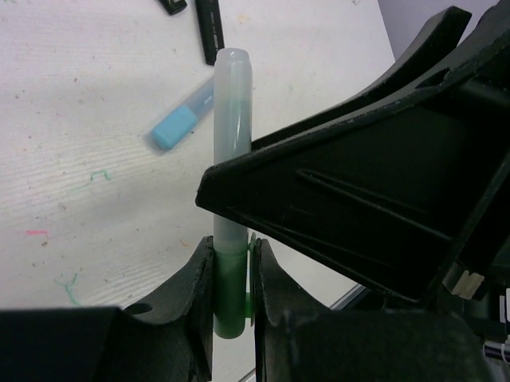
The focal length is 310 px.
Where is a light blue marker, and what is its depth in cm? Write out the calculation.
Location: (179, 122)
Endpoints: (180, 105), (196, 123)
Span in the image = √((196 − 180)² + (123 − 105)²) = 24 px
True span ≈ 2.2 cm
Distance = focal length × true span ÷ span in the image = 310 × 2.2 ÷ 24 = 28.4 cm
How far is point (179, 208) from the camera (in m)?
0.29
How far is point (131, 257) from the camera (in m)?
0.26
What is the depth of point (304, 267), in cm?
37.3
